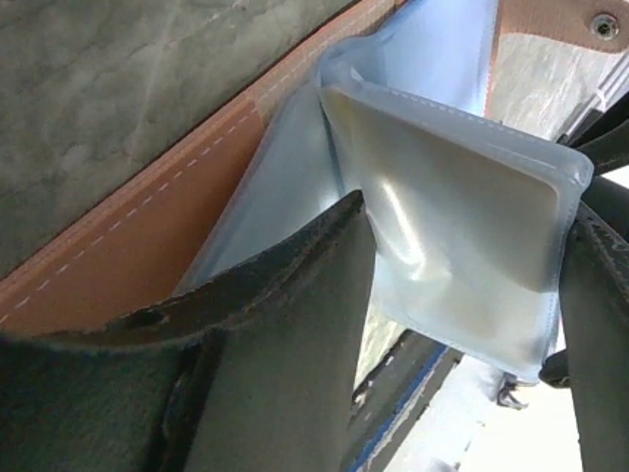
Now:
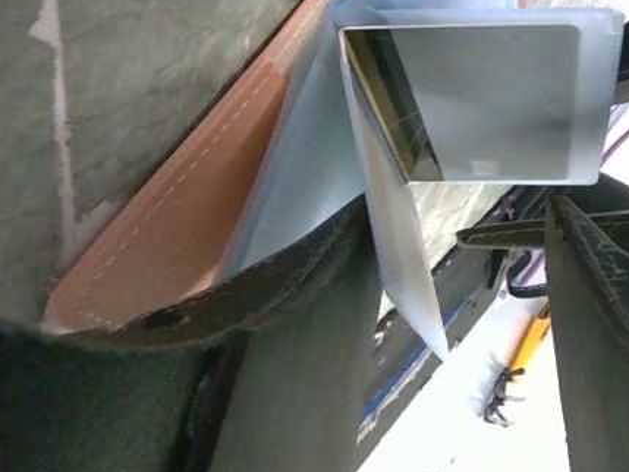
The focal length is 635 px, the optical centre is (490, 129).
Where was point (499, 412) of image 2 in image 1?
[511, 396]
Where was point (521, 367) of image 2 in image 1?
hidden
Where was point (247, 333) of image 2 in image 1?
on the gripper
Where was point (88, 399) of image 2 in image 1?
on the gripper
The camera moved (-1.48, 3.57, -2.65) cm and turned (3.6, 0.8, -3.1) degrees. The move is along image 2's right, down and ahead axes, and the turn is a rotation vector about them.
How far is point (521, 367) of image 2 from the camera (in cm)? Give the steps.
Match in image 1: hidden, so can't triangulate
Estimated depth ≈ 87.6 cm
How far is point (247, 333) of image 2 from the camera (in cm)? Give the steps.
Match in image 1: it moves with the camera, so can't triangulate
Estimated depth ≈ 6.7 cm
